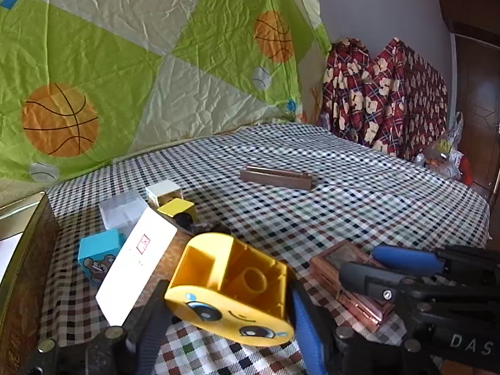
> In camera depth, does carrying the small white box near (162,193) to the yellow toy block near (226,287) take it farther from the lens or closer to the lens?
closer
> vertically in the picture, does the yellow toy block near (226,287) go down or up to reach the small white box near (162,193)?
up
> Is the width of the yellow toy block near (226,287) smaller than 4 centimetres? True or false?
false
